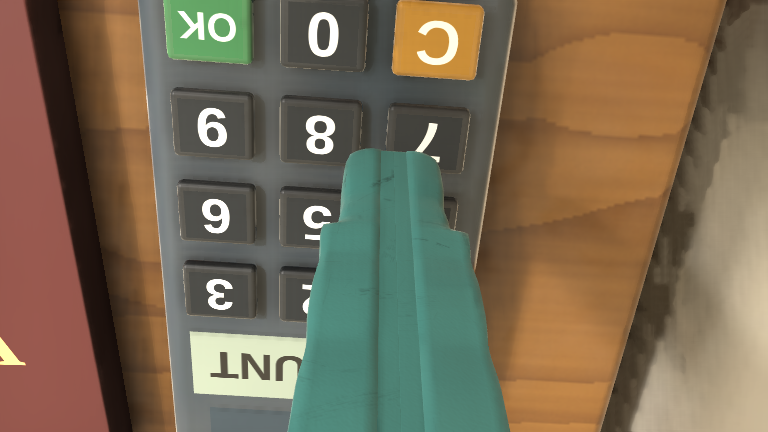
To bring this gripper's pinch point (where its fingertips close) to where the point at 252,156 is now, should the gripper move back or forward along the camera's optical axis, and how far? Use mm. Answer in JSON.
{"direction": "forward", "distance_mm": 25}

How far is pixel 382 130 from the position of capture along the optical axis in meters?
0.194

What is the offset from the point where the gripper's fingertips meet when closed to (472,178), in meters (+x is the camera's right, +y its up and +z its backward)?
(0.024, 0.003, -0.033)

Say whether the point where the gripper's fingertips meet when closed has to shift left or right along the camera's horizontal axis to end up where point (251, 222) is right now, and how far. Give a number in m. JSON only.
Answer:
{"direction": "left", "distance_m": 0.040}

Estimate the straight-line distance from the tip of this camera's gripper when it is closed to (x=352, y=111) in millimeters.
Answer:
28

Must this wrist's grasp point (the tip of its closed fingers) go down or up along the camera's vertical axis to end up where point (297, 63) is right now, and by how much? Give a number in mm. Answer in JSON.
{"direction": "up", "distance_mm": 31}

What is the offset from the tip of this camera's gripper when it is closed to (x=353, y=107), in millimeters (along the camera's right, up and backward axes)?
(-10, 21, -18)

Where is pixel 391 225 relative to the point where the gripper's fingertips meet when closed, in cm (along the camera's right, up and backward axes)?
(0.0, -1.0, 3.6)

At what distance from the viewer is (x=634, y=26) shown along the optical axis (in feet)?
0.701

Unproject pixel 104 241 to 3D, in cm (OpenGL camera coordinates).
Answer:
(-9.9, -0.9, -25.0)

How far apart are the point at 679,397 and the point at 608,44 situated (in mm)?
159

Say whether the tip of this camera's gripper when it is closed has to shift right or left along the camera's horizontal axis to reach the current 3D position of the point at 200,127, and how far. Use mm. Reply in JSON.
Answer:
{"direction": "left", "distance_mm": 51}

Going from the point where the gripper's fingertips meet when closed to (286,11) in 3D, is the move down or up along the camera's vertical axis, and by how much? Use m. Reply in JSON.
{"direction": "up", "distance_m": 0.043}

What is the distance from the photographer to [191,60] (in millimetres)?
185

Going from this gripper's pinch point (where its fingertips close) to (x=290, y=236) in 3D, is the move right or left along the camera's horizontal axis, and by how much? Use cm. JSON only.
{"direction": "left", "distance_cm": 2.9}

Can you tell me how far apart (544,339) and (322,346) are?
18.7 cm

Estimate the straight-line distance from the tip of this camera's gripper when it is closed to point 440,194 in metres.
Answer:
0.024

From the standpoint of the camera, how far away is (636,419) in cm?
33.5

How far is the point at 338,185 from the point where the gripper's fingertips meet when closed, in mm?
37

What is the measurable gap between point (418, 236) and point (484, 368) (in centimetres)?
3.6
